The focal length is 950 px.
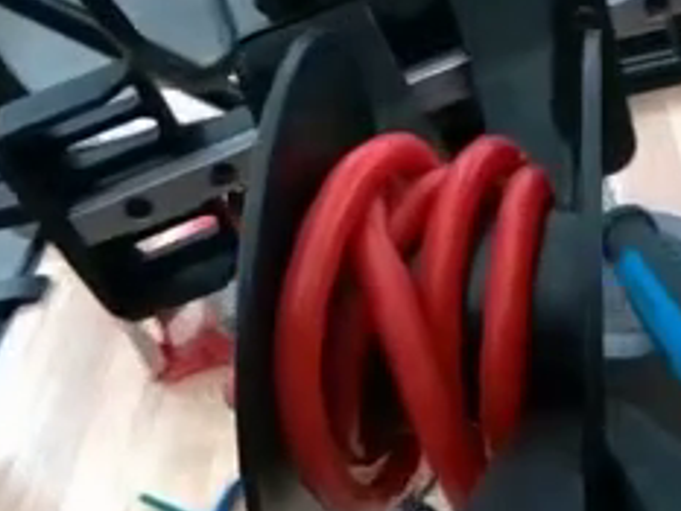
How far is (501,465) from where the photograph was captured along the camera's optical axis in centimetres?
8.2

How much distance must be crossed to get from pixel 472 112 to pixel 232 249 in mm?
67

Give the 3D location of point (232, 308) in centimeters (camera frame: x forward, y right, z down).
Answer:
(59.8, -6.4, 3.3)

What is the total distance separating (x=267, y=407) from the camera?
0.361 ft

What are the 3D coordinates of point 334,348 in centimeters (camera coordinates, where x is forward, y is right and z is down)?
(11.1, 0.0, 1.1)

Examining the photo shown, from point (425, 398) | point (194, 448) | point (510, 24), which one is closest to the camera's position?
point (425, 398)

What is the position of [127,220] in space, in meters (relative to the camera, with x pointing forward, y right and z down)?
(0.217, -0.046, -0.008)

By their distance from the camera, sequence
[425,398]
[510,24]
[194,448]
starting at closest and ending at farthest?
[425,398], [510,24], [194,448]

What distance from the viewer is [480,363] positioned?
106 millimetres

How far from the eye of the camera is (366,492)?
0.12 m

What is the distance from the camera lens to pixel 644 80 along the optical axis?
703 millimetres

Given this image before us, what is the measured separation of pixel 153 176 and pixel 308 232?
110 millimetres

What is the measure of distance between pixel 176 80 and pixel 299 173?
0.10m

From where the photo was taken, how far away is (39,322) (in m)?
0.72

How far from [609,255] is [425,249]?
0.35m

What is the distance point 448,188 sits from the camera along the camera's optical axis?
11.5cm

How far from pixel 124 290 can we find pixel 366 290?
132mm

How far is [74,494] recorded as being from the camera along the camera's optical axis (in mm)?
566

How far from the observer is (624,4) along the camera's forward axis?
0.651 ft

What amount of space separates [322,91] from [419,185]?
0.065 feet

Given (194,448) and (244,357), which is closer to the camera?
(244,357)

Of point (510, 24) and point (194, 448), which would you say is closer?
point (510, 24)
